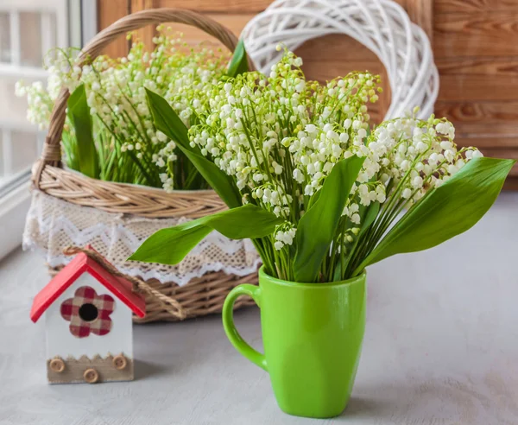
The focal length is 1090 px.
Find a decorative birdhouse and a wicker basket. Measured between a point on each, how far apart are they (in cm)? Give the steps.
Decorative birdhouse: at (89, 323), depth ~ 90.2 cm
Wicker basket: at (139, 195), depth ~ 97.1 cm
Difference across the image ~ 11.2 cm
Depth difference = 97.1 - 90.2 = 6.9 cm
Straight-line distance = sqrt(difference across the image**2 + depth difference**2) = sqrt(11.2**2 + 6.9**2) = 13.2 cm
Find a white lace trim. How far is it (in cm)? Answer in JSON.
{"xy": [125, 240], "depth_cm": 98.5}
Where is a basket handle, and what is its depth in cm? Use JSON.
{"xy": [107, 39], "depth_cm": 100.5}
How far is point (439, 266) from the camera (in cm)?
122.0
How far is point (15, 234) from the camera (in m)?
1.256
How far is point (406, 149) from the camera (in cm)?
80.5
